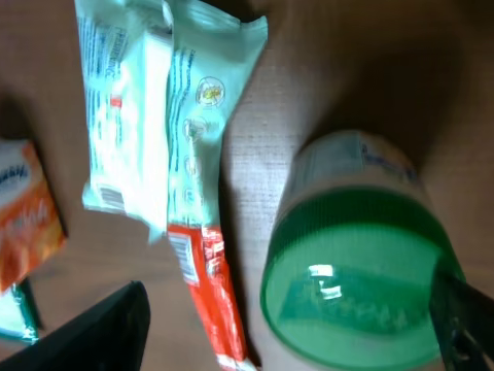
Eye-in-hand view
<question>Which direction, left or right, in the image should the packet located at (124,30) be carried to place it onto the green cap located at (359,246)?</question>
<answer>right</answer>
<question>Suppose someone at the camera is told the green cap located at (359,246) is rightward of the packet located at (124,30). Were they told the truth?</question>
<answer>yes</answer>
<question>If a waterline drawn on the image rose steadily from its bottom edge, which of the packet located at (124,30) or the green cap located at (359,246) would it reach first?</question>
<answer>the green cap</answer>
